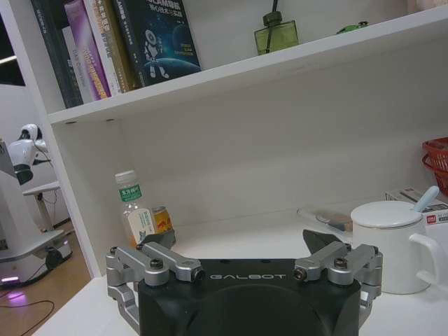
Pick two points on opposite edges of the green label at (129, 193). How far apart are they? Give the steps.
True size ≈ 3.9 cm
Opposite edges: (120, 196), (140, 190)
Apparent size = √((140 - 120)² + (196 - 190)²) = 21 px
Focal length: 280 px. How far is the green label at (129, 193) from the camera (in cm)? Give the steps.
Distance from the camera = focal length × true size / apparent size = 280 × 3.9 / 21 = 52.0 cm
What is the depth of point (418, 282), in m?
0.329
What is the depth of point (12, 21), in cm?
47.5
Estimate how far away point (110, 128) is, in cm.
68.4
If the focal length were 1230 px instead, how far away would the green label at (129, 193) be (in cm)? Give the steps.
Distance from the camera = focal length × true size / apparent size = 1230 × 3.9 / 21 = 228.4 cm
